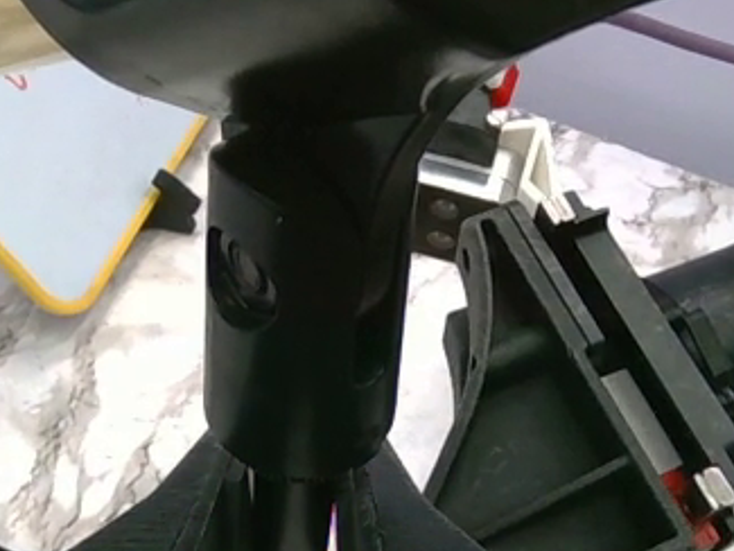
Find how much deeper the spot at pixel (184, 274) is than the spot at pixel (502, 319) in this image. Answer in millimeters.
roughly 273 mm
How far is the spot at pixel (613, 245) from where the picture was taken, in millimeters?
roughly 233 mm
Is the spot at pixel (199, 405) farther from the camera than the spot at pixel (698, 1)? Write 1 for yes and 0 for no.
0
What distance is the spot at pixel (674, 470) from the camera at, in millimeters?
roughly 209 mm
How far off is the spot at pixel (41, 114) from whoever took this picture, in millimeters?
roughly 456 mm
